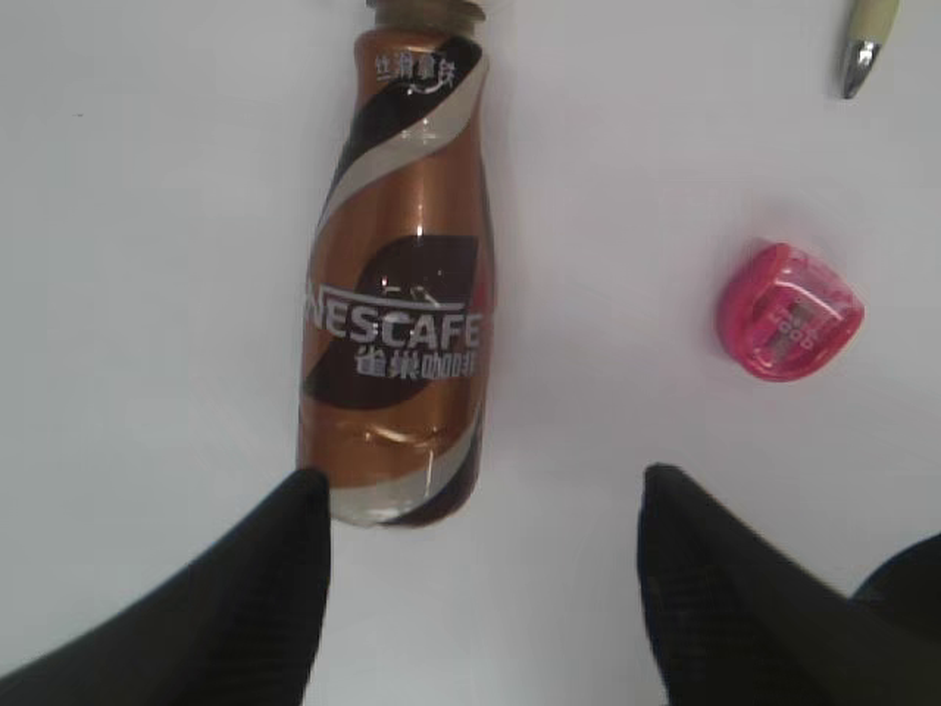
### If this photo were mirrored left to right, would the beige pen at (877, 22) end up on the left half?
yes

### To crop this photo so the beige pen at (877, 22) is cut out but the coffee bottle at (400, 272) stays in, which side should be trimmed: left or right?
right

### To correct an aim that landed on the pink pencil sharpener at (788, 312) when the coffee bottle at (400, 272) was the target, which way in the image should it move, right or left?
left

